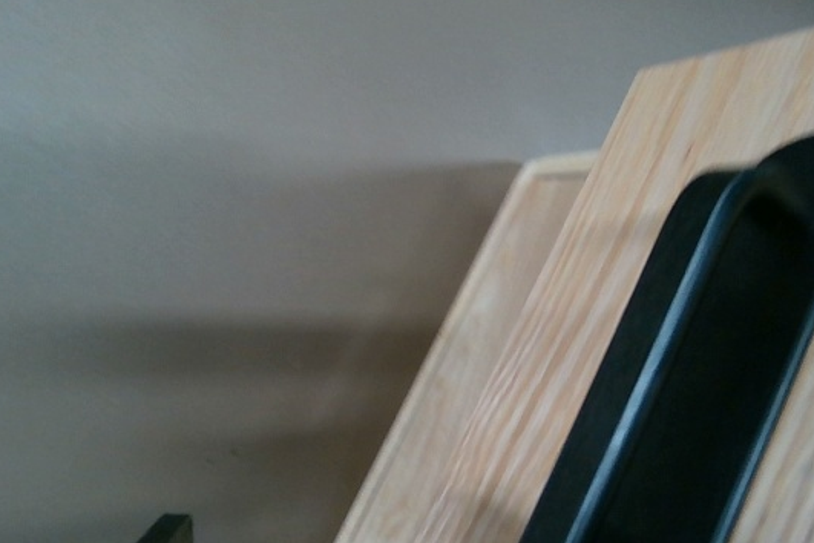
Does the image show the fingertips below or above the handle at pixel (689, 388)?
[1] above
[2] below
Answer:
[2] below
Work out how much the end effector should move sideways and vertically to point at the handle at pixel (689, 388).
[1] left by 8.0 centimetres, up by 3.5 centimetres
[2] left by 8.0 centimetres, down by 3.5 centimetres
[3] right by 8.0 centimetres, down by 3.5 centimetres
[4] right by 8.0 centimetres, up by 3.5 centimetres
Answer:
[4] right by 8.0 centimetres, up by 3.5 centimetres
